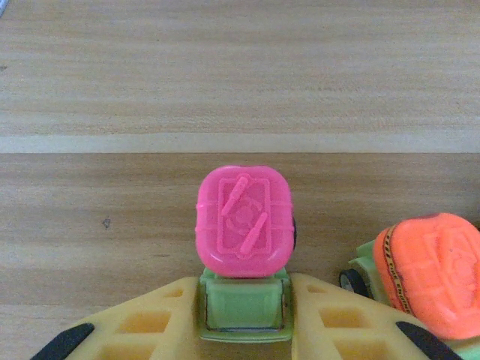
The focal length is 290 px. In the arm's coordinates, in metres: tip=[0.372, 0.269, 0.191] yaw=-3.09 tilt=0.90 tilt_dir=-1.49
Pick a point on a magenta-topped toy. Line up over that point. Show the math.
Magenta-topped toy: at (245, 220)
Going straight down, the gripper lands at: (244, 291)
Gap right in the image ≈ 0.002 m
Gap up in the image ≈ 0.014 m
Image right, in the arm's axes = (cos(yaw), sin(yaw)) = (cos(-3.09), sin(-3.09)) = (-0.999, -0.052)
Image up, in the arm's axes = (-sin(yaw), cos(yaw)) = (0.052, -0.999)
Move = gap right * image right + gap up * image up = 0.002 * (-0.999, -0.052) + 0.014 * (0.052, -0.999) = (-0.001, -0.014) m
Goal = tip + move = (0.372, 0.269) + (-0.001, -0.014) = (0.371, 0.255) m
Distance to move = sqrt((-0.001)^2 + (-0.014)^2) = 0.014 m
Lined up before the move (within 0.02 m)? 0.014 < 0.02, so yes
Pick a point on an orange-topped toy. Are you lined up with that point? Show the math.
Orange-topped toy: at (431, 274)
Going straight down, the gripper lands at: (244, 291)
Gap right in the image ≈ 0.045 m
Gap up in the image ≈ 0.000 m
Image right, in the arm's axes = (cos(yaw), sin(yaw)) = (cos(-3.09), sin(-3.09)) = (-0.999, -0.052)
Image up, in the arm's axes = (-sin(yaw), cos(yaw)) = (0.052, -0.999)
Move = gap right * image right + gap up * image up = 0.045 * (-0.999, -0.052) + 0.000 * (0.052, -0.999) = (-0.045, -0.002) m
Goal = tip + move = (0.372, 0.269) + (-0.045, -0.002) = (0.327, 0.267) m
Distance to move = sqrt((-0.045)^2 + (-0.002)^2) = 0.045 m
Lined up (within 0.02 m)? 0.045 >= 0.02, so no
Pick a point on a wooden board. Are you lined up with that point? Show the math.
Wooden board: at (113, 188)
Going straight down, the gripper lands at: (244, 291)
Gap right in the image ≈ -0.053 m
Gap up in the image ≈ 0.041 m
Image right, in the arm's axes = (cos(yaw), sin(yaw)) = (cos(-3.09), sin(-3.09)) = (-0.999, -0.052)
Image up, in the arm's axes = (-sin(yaw), cos(yaw)) = (0.052, -0.999)
Move = gap right * image right + gap up * image up = -0.053 * (-0.999, -0.052) + 0.041 * (0.052, -0.999) = (0.055, -0.038) m
Goal = tip + move = (0.372, 0.269) + (0.055, -0.038) = (0.427, 0.231) m
Distance to move = sqrt(0.055^2 + (-0.038)^2) = 0.067 m
Lined up (within 0.02 m)? 0.067 >= 0.02, so no
